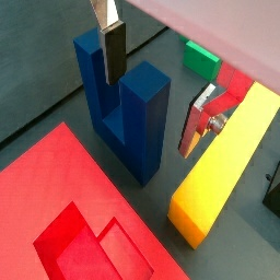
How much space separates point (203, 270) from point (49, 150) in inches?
6.68

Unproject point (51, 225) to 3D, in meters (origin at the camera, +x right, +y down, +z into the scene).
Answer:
(-0.066, 0.049, 0.132)

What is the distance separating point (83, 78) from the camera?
0.623 feet

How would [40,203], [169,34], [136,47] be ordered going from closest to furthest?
[40,203], [136,47], [169,34]

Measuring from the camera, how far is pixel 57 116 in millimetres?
259

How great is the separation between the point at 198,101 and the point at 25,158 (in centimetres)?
15.3

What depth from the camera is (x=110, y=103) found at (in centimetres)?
20.5

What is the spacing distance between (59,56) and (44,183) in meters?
0.175

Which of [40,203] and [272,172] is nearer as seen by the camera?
[40,203]

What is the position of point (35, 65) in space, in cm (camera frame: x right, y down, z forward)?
(-14.6, -8.2, 24.4)

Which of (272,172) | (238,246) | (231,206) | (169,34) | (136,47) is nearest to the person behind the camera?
(238,246)

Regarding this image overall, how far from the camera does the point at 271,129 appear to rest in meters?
0.245

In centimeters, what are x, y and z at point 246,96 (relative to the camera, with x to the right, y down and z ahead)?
(14.5, -4.4, 22.4)

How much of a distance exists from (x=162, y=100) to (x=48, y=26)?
0.215 m

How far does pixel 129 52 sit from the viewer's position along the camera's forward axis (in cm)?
34.4

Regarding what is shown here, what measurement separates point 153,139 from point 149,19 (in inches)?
10.40

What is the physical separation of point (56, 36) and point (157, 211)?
0.240m

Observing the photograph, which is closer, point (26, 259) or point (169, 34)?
point (26, 259)

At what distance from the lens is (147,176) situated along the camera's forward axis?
0.194 metres

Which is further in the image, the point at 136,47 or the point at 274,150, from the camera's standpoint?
the point at 136,47

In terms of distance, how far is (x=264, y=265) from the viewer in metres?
0.163

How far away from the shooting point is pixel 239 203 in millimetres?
193

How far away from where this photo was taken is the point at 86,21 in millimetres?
283
